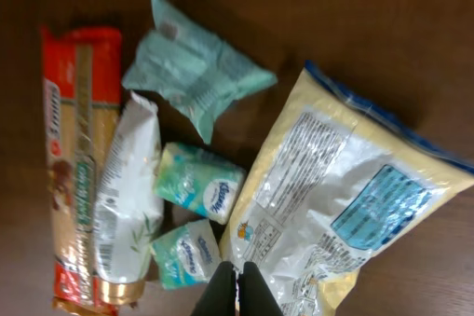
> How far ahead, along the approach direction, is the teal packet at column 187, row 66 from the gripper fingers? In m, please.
Approximately 0.186 m.
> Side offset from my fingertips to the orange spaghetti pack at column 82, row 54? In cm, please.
Close to 14.3 cm to the left.
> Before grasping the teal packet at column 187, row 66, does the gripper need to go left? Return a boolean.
True
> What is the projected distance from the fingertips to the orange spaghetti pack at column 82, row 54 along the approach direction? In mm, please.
About 221 mm.
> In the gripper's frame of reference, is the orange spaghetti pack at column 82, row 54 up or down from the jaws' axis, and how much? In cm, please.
Move the gripper 5.0 cm up.
